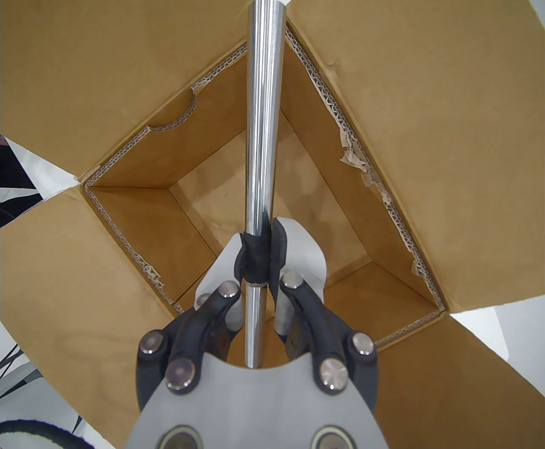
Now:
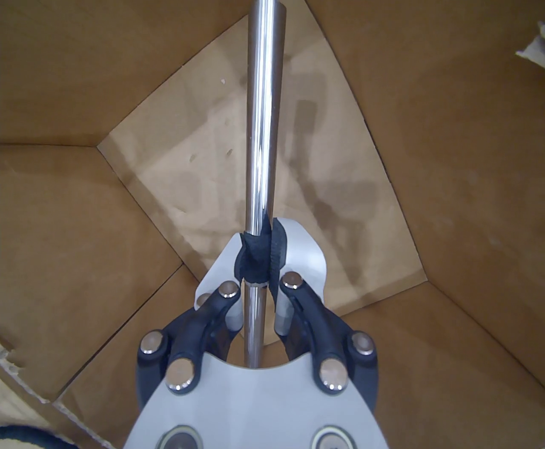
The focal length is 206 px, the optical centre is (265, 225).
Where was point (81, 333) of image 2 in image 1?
[180, 280]
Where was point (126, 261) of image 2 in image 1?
[191, 252]
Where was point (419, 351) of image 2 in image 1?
[363, 297]
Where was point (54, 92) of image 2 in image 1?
[170, 165]
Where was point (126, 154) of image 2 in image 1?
[186, 193]
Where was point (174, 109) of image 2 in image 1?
[216, 168]
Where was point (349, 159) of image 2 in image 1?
[313, 190]
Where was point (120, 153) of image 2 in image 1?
[182, 192]
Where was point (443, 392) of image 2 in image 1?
[374, 312]
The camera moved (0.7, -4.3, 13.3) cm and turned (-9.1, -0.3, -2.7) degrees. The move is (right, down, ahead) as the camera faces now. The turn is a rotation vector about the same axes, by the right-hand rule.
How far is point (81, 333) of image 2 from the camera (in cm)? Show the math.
Same point in image 1: (180, 280)
Lens distortion: too large to triangulate
Estimated depth ≈ 11.6 cm
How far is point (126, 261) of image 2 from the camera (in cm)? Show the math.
Same point in image 1: (191, 252)
Lens distortion: small
Without the rotation = (191, 252) rotated by (9.1, 0.3, 2.7) degrees = (192, 216)
Shift in x = 192 − 126 = 66 px
Pixels from centre = 192 − 265 = -73 px
Depth = (focal length × move right − pixels from centre × move ahead) / shift = (206 × 0.7 − (-73) × 13.3) / 66 = (144.2 − (-970.9)) / 66 = 1115.1 / 66 = 16.9 cm
